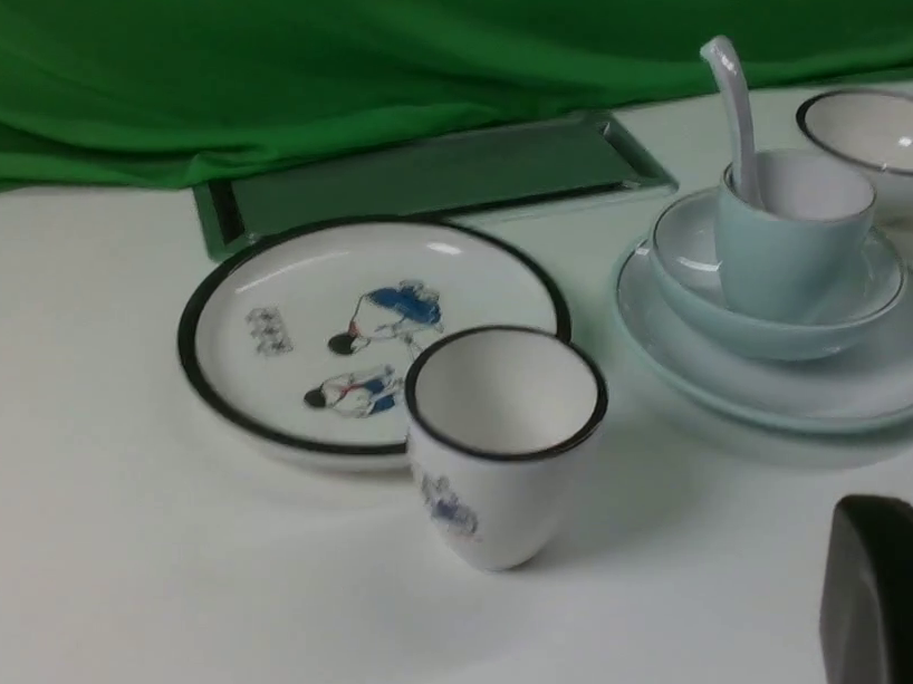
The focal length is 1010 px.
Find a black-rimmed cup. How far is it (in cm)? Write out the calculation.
Location: (507, 397)
Endpoints: (448, 544), (532, 329)
Size in the image = √((532 − 448)² + (544 − 329)²) = 231 px
True size ≈ 9.1 cm
Depth = focal length × true size ÷ size in the image = 1010 × 9.1 ÷ 231 = 39.8 cm
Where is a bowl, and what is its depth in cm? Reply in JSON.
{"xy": [884, 129], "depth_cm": 66.3}
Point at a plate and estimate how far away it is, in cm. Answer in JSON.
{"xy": [314, 316], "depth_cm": 52.3}
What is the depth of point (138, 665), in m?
0.366
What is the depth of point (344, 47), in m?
0.651
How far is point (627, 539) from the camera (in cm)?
42.4
